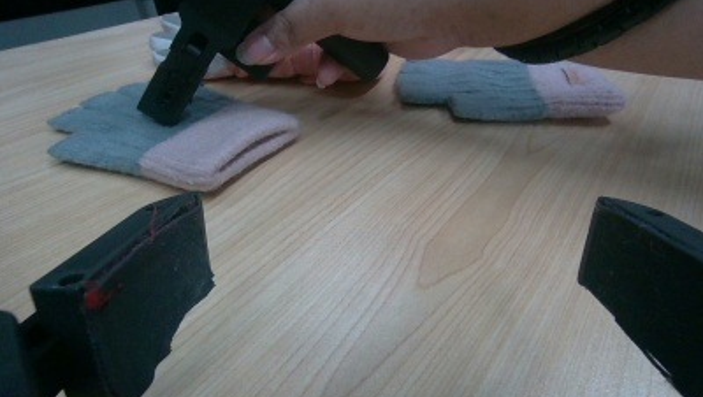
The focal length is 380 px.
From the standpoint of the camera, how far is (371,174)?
0.214 metres

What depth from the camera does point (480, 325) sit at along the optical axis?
0.462ft

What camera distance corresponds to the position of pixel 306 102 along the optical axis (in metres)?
0.286

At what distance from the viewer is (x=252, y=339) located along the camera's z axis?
0.137 metres

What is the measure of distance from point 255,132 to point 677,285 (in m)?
0.195

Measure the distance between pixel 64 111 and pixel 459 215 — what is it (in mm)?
286

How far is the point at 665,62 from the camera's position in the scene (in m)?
0.192

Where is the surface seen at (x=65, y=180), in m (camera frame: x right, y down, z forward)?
(-0.158, -0.010, 0.211)

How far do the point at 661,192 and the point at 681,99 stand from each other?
14.6 cm

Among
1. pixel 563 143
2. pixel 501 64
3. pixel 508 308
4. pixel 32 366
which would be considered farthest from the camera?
pixel 501 64

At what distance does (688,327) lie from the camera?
64 millimetres

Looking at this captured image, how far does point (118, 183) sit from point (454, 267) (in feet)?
0.597

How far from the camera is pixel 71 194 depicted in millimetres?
202

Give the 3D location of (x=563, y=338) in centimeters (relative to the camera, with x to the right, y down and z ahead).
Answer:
(7.7, 5.1, 13.7)

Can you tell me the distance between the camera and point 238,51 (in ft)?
0.682

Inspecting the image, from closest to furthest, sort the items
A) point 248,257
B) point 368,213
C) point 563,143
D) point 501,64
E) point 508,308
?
point 508,308 < point 248,257 < point 368,213 < point 563,143 < point 501,64

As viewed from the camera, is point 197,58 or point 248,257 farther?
point 197,58

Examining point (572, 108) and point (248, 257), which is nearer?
point (248, 257)

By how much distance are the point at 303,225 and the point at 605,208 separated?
12.9cm

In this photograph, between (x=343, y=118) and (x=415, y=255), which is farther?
(x=343, y=118)

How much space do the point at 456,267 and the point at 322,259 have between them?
58 mm

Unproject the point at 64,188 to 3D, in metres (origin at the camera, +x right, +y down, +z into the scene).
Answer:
(-0.155, -0.005, 0.206)

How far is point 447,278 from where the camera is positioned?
0.158 metres
